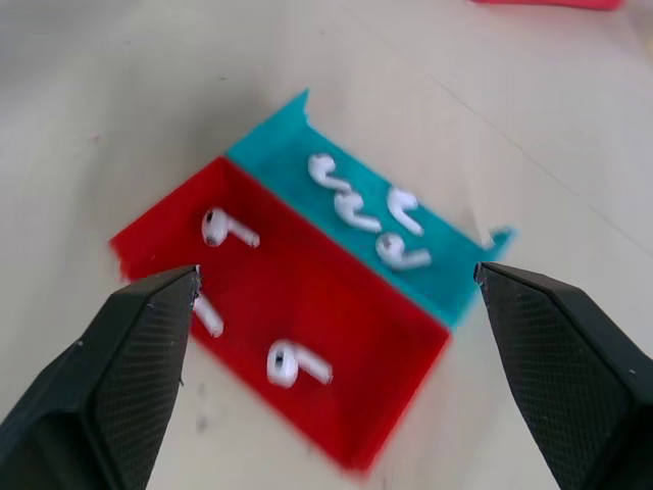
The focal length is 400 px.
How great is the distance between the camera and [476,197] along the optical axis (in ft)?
0.930

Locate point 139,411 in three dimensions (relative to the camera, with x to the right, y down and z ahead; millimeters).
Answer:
(-31, 29, 69)

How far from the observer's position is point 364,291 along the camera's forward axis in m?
0.216

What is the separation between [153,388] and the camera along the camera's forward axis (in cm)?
7.4

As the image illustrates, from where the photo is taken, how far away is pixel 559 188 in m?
0.308

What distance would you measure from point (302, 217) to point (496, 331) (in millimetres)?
132

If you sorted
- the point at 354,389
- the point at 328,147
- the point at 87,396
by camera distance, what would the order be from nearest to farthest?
the point at 87,396 → the point at 354,389 → the point at 328,147

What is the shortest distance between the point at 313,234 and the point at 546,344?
149mm

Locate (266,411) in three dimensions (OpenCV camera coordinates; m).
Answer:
(-0.025, 0.079, 0.191)

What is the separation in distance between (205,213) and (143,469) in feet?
0.533

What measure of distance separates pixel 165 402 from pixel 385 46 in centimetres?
33.3

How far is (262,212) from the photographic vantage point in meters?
0.225

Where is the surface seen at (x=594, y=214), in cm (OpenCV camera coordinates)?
(20.6, -2.3, 29.9)

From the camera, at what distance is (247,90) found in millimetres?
281

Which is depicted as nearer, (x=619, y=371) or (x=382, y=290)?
(x=619, y=371)

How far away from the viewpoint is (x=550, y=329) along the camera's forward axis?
0.072 m

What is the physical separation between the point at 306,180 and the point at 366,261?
0.214 feet

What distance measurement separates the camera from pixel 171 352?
0.274 ft

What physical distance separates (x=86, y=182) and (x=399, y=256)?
0.184m

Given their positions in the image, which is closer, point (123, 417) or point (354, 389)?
point (123, 417)

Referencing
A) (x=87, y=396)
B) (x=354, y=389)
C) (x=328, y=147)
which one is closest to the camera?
(x=87, y=396)

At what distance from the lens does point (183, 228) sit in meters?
0.223

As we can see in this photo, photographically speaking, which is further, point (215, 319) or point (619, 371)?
point (215, 319)
